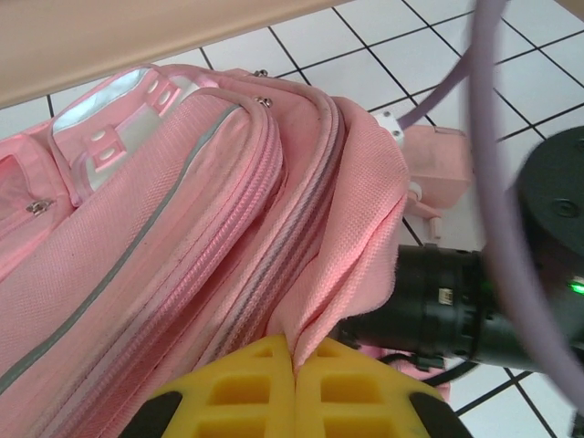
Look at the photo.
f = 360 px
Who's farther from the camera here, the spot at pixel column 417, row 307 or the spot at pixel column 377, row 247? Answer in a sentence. The spot at pixel column 417, row 307 is more distant.
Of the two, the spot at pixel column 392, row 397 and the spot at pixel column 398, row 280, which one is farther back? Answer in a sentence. The spot at pixel column 398, row 280 is farther.
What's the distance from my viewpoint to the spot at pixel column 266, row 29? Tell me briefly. Roughly 495 mm from the viewpoint.
